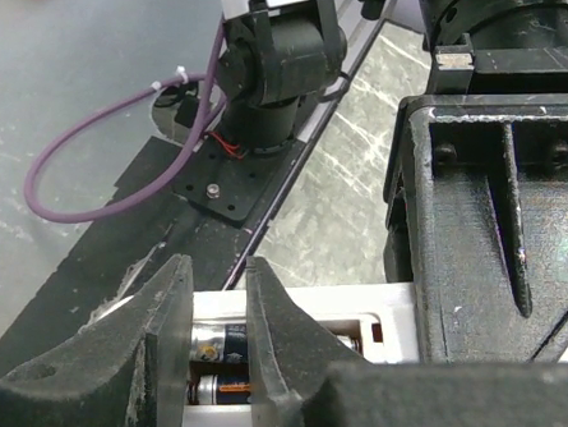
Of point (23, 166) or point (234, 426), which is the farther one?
point (23, 166)

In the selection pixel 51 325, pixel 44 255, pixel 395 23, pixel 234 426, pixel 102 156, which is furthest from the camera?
pixel 395 23

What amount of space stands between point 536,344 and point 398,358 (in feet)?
0.103

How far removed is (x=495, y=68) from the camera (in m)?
0.157

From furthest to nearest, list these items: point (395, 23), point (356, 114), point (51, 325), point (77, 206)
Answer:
point (395, 23) → point (356, 114) → point (77, 206) → point (51, 325)

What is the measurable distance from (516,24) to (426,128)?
0.067 metres

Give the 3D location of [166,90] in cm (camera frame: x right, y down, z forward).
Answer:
(-11.5, -12.0, 52.8)

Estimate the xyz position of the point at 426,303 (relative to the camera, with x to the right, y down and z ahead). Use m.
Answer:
(0.034, 0.021, 0.136)

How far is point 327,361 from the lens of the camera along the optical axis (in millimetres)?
81

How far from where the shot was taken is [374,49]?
0.627 metres

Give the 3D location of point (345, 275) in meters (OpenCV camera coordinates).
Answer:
(0.048, 0.050, 0.456)

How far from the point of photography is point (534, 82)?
0.519ft

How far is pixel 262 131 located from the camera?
0.472 m

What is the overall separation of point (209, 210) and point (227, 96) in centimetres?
9.4

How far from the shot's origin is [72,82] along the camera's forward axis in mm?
522

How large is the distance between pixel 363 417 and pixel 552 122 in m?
0.138

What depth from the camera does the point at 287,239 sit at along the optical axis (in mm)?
466

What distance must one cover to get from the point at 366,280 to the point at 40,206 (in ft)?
0.895

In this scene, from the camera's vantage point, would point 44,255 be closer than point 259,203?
Yes

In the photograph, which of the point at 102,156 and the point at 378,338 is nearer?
the point at 378,338

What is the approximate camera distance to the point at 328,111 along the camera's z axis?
554 millimetres

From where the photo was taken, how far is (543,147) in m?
0.154

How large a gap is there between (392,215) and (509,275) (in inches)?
2.05
